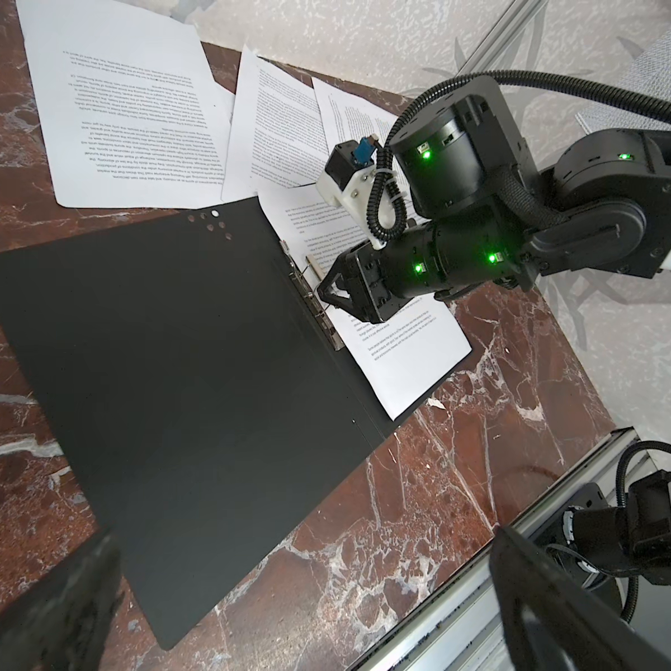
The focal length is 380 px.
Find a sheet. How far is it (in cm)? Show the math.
Pixel: (122, 78)
Endpoints: (37, 104), (222, 104)
Apparent size = 222 − 37 = 185 px
Real size ≈ 21.0 cm
Depth = focal length × real size / apparent size = 380 × 21.0 / 185 = 43.1 cm
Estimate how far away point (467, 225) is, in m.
0.27
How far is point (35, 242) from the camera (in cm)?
32.1
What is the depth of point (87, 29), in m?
0.44
